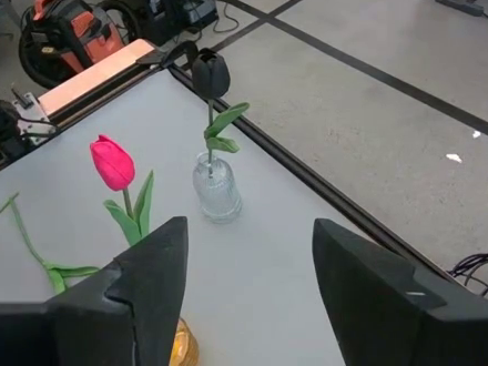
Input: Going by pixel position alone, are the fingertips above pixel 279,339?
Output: Yes
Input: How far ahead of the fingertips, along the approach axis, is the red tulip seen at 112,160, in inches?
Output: 6.6 in
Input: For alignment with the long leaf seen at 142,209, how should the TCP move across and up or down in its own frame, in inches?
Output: 3.0 in to the left / 3.4 in down
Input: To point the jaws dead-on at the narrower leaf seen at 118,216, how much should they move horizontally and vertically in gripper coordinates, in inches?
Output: 3.8 in to the left / 3.5 in down
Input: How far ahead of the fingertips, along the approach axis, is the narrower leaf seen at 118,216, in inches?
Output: 6.9 in
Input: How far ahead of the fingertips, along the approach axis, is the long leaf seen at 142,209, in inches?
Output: 7.2 in
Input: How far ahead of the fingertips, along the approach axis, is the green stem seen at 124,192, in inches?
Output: 7.2 in
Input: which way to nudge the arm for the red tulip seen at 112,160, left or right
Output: Left
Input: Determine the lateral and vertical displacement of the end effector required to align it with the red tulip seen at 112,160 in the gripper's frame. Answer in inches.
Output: 3.7 in to the left / 1.4 in down
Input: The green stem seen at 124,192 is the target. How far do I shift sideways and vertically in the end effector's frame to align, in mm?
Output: 91 mm to the left / 70 mm down
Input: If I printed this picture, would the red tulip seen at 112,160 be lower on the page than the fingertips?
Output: No
